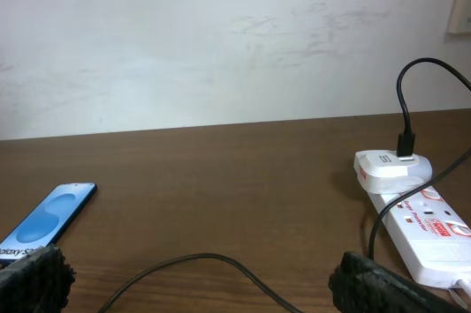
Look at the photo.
* **depth to the white adapter at (391, 175) (inches):** 12.3
* **gripper lateral delta to the white adapter at (391, 175) (inches):** right: 8.1
